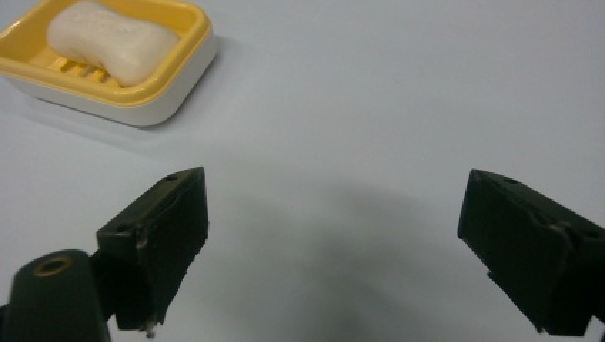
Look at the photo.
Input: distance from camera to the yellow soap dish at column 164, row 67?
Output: It's 18.7 cm away.
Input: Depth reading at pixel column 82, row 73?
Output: 22.0 cm or so.
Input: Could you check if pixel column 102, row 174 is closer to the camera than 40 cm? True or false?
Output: true
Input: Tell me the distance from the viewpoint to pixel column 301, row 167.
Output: It's roughly 19.2 cm from the lens.
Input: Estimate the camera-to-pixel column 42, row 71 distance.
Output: The depth is 19.0 cm.
